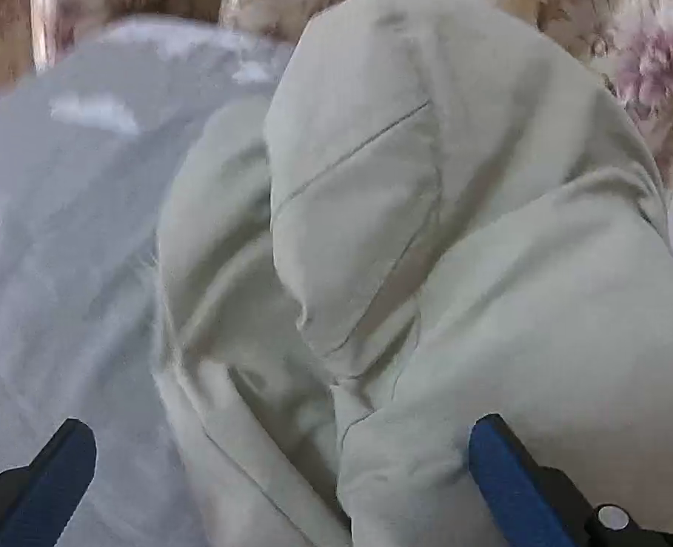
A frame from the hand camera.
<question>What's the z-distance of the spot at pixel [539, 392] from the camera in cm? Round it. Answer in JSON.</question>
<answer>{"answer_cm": 12}</answer>
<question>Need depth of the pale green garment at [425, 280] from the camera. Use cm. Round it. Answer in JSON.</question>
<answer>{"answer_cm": 15}</answer>
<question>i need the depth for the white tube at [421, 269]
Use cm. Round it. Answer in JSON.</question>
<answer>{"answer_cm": null}</answer>
